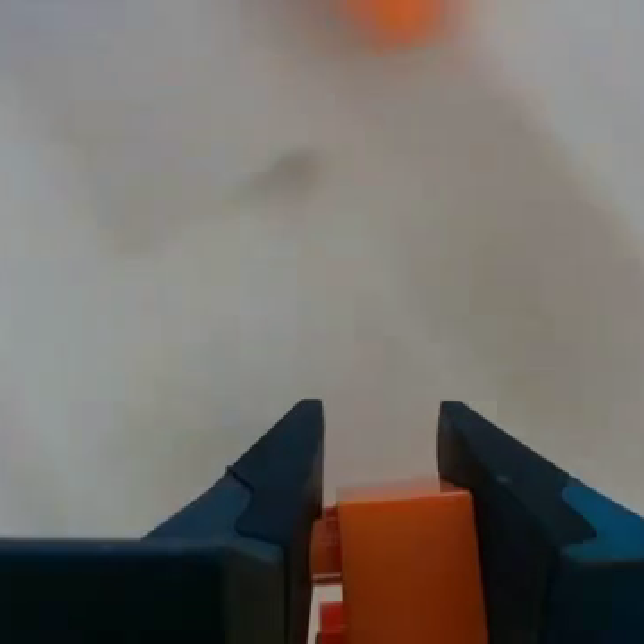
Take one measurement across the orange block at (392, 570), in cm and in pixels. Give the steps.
True size ≈ 1.9 cm
Endpoints: (341, 576), (478, 561)
Size in the image = √((478 − 341)² + (576 − 561)²) = 138 px
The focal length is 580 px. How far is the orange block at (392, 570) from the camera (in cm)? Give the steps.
Distance = focal length × true size ÷ size in the image = 580 × 1.9 ÷ 138 = 8.0 cm
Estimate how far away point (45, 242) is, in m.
0.139
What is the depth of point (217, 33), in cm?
13.7
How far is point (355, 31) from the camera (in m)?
0.135
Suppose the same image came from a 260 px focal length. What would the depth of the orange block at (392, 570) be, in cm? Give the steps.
Distance = focal length × true size ÷ size in the image = 260 × 1.9 ÷ 138 = 3.6 cm
